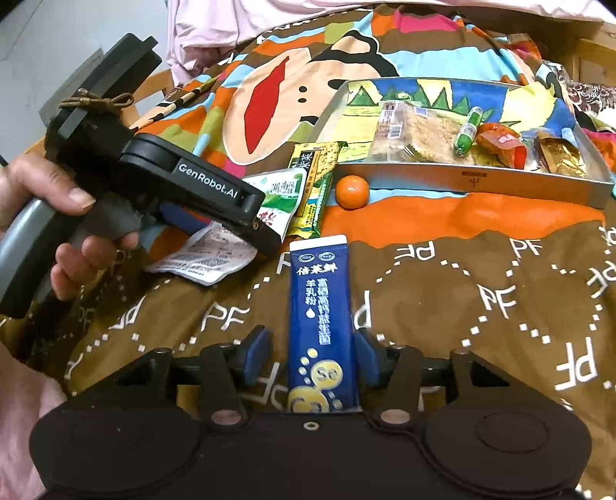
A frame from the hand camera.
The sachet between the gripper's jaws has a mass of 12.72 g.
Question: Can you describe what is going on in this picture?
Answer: A black gripper is positioned around a slim sachet lying on a colourful printed cover, while a hand holds a black handheld device at the left. Other packets and a small round ball lie nearby. A shallow tray holding several wrapped items sits at the back.

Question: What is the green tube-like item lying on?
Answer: The packets in the tray

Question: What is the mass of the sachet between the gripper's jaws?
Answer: The sachet has a mass of 12.72 g.

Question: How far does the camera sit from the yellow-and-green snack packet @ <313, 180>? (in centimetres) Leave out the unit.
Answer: 25.6

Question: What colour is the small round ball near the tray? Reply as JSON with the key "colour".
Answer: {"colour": "orange"}

